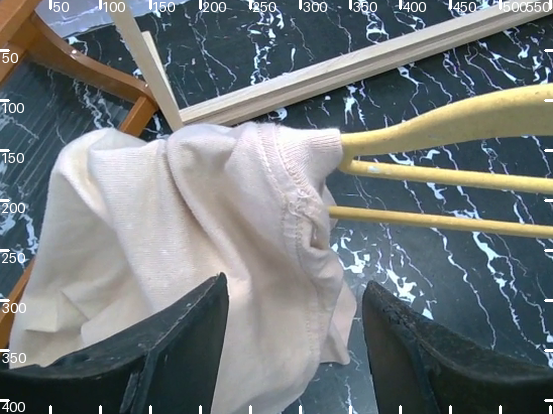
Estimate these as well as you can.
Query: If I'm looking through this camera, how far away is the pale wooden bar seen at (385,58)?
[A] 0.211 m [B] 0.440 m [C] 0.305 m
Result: B
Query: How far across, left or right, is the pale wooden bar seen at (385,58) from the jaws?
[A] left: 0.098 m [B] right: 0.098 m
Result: B
